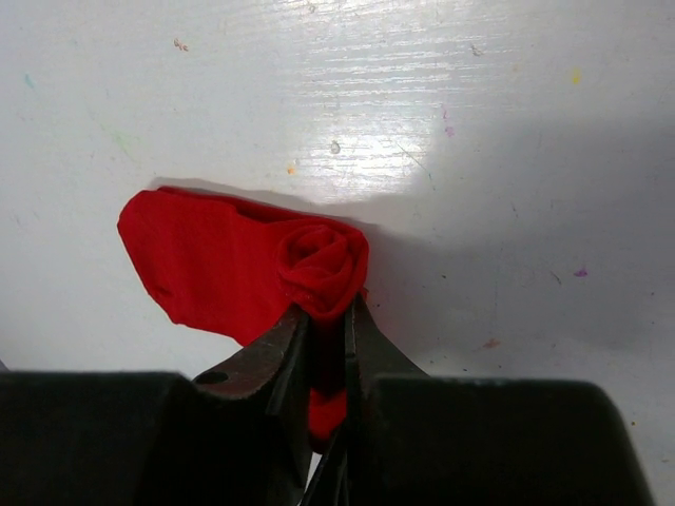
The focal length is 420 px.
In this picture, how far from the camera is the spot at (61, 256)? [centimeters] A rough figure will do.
I'd say 27 cm.
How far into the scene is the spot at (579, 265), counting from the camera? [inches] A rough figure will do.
The spot at (579, 265) sits about 5 in away.
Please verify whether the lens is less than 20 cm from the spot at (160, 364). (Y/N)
N
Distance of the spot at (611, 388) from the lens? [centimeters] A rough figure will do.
Roughly 13 cm.
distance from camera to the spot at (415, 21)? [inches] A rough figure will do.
It's 4 in away.
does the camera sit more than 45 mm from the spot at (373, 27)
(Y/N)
Y
